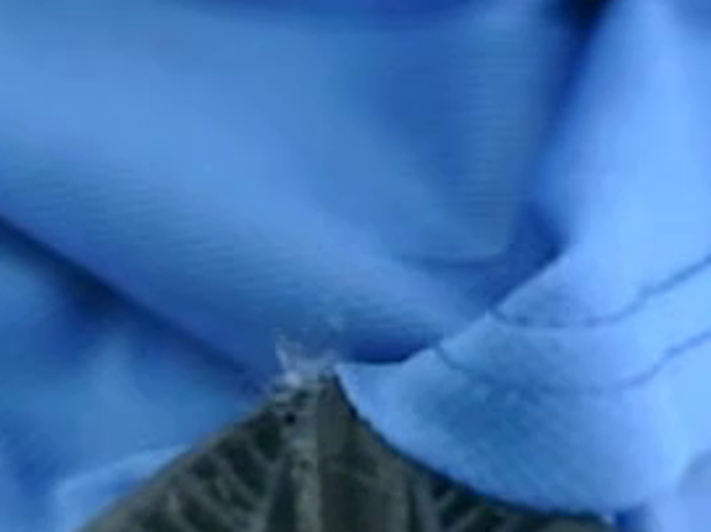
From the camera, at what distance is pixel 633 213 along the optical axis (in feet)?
0.404

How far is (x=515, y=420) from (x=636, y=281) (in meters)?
0.019

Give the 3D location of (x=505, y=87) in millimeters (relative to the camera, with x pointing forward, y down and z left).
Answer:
(131, -20, -17)

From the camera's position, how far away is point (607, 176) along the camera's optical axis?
12.4 centimetres

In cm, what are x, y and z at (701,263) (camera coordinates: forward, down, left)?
(12.3, 0.0, -3.6)

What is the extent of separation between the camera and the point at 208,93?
0.143m

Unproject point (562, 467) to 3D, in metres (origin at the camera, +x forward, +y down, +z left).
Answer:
(0.116, 0.020, -0.020)

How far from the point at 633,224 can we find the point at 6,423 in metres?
0.080

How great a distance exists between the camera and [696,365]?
120 millimetres

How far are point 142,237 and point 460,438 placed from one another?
0.048m

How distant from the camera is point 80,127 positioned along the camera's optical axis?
0.473 ft

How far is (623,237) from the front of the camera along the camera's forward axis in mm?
122

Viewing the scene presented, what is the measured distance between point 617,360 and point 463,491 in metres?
0.020

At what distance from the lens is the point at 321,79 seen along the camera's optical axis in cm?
14.0

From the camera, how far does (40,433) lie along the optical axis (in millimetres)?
150

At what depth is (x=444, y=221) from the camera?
0.448 feet
